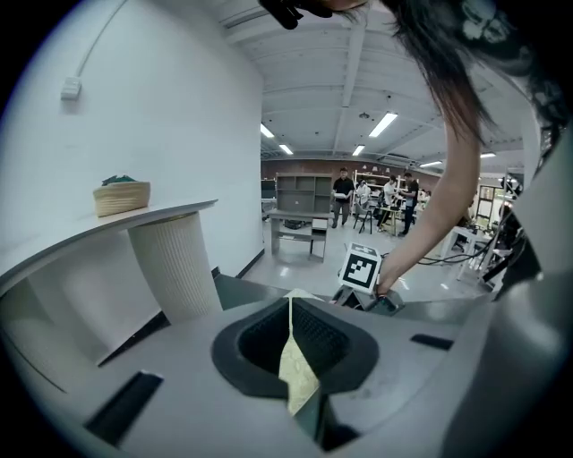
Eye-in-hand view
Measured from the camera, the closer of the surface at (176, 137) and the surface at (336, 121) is the surface at (176, 137).
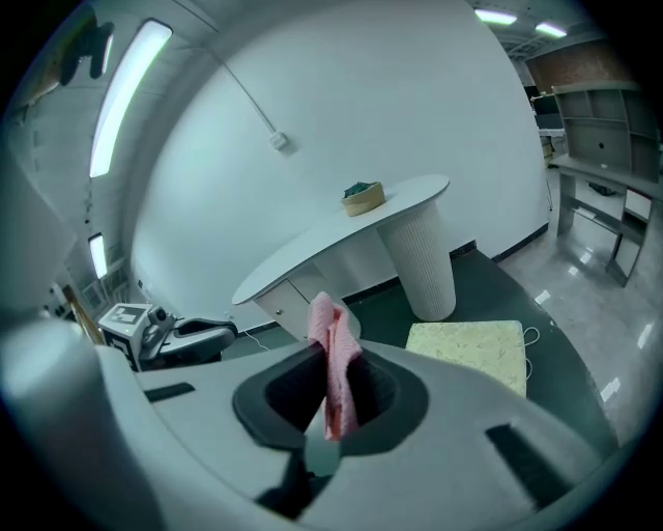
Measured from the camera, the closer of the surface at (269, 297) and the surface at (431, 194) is the surface at (431, 194).
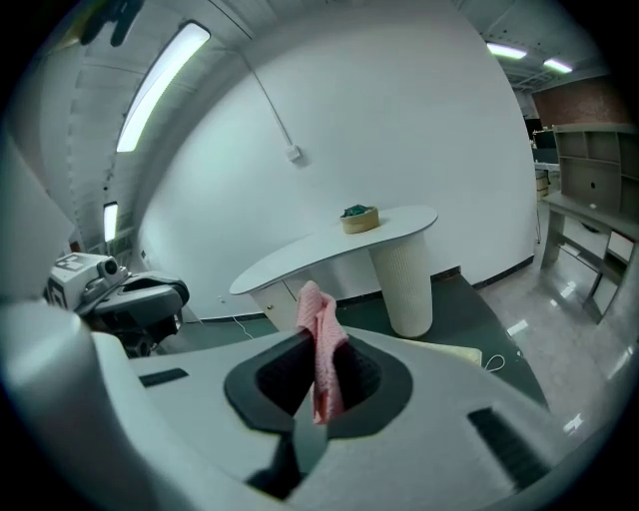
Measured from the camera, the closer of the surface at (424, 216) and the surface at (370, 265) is the surface at (424, 216).
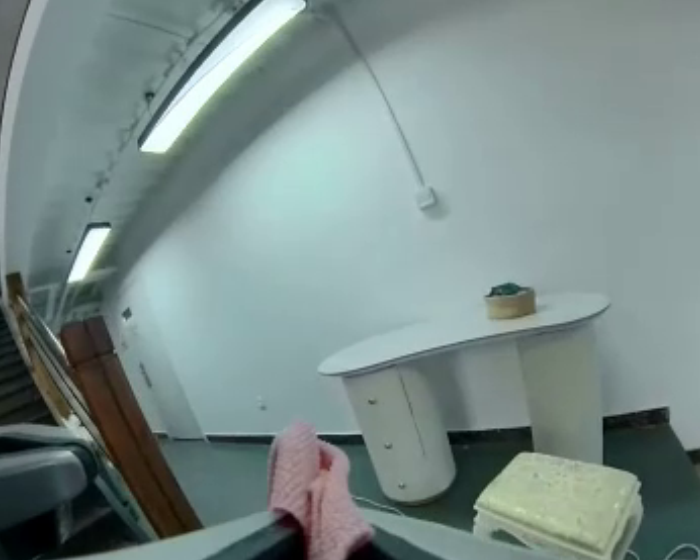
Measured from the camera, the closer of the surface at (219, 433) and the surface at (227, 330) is the surface at (227, 330).
